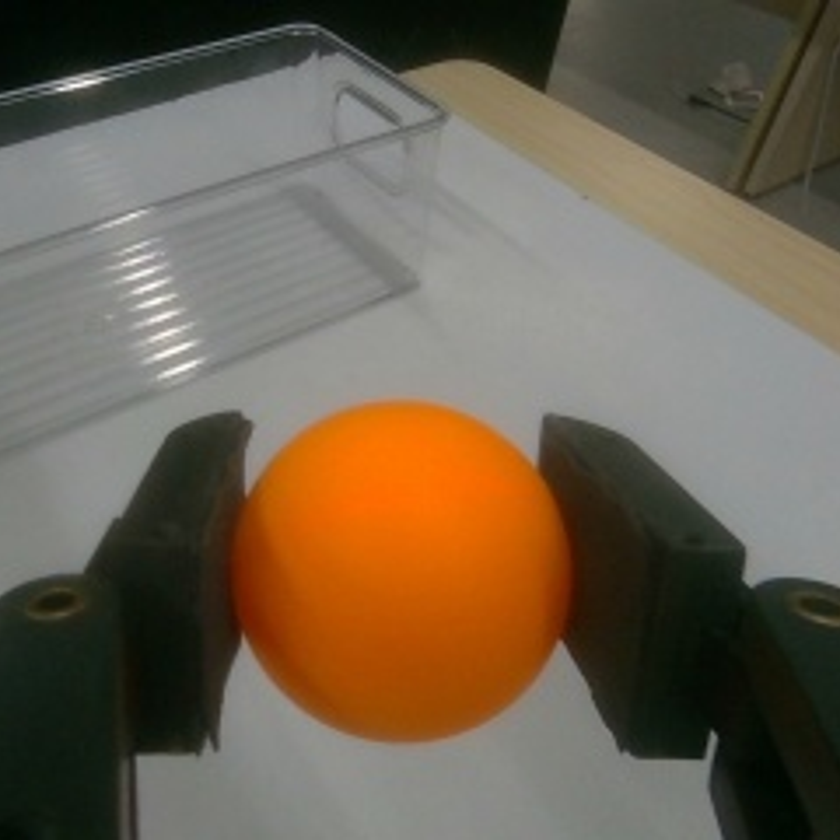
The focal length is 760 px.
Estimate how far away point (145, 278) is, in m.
0.243
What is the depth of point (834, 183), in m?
1.639
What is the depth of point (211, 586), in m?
0.074
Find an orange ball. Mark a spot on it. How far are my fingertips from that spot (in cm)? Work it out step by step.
Where the fingertips would meet: at (380, 464), depth: about 11.2 cm
Orange ball: at (400, 544), depth: about 6.8 cm
Forward = object depth - fingertip depth = 6.8 - 11.2 = -4.4 cm
Right of the fingertips: about -0.2 cm
Down from the fingertips: about 0.5 cm
Straight-line distance = sqrt(forward^2 + right^2 + down^2) = sqrt((-4.4)^2 + (-0.2)^2 + 0.5^2) = 4.4 cm
